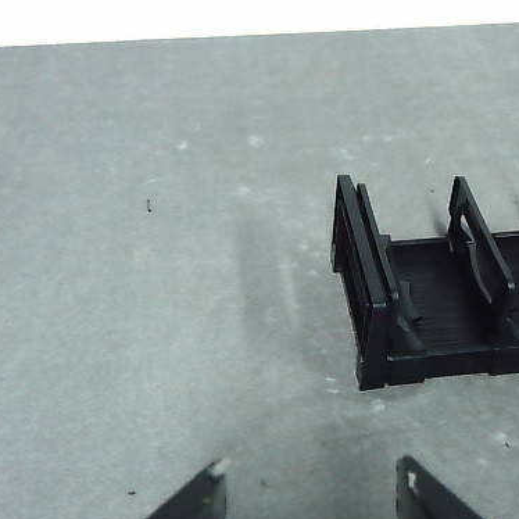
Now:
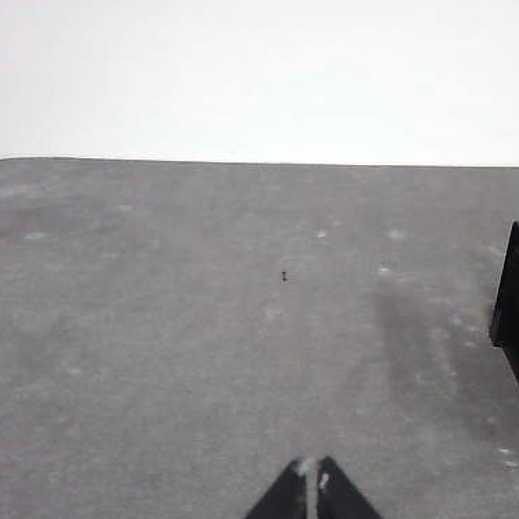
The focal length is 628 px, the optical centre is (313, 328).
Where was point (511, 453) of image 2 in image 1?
[335, 381]
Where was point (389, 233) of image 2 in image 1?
[248, 139]
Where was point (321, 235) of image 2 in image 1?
[182, 146]
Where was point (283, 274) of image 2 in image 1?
[148, 203]
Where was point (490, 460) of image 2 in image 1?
[319, 389]
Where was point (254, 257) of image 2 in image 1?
[119, 183]
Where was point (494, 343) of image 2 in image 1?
[334, 269]
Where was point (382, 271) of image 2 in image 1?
[240, 191]
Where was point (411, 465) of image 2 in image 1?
[257, 402]
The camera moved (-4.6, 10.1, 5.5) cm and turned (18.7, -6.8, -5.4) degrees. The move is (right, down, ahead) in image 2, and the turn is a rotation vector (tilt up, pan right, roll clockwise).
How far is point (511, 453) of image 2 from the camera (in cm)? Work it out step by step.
In image 1: (335, 381)
Lens distortion: small
Corrected for the turn = (335, 381) rotated by (-18.7, 6.8, 5.4) degrees = (400, 609)
Shift in y = 609 - 453 = 156 px
Pixels from centre = 609 - 328 = 281 px
Depth = (focal length * move down - pixels from centre * move ahead) / shift = (628 * 10.1 - 281 * 5.5) / 156 = (6342.8 - 1545.5) / 156 = 4797.3 / 156 = 30.8 cm
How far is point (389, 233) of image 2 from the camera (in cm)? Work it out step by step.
In image 1: (248, 139)
Lens distortion: small
Corrected for the turn = (248, 139) rotated by (-18.7, 6.8, 5.4) degrees = (332, 348)
Shift in y = 348 - 233 = 115 px
Pixels from centre = 348 - 328 = 20 px
Depth = (focal length * move down - pixels from centre * move ahead) / shift = (628 * 10.1 - 20 * 5.5) / 115 = (6342.8 - 110) / 115 = 6232.8 / 115 = 54.2 cm
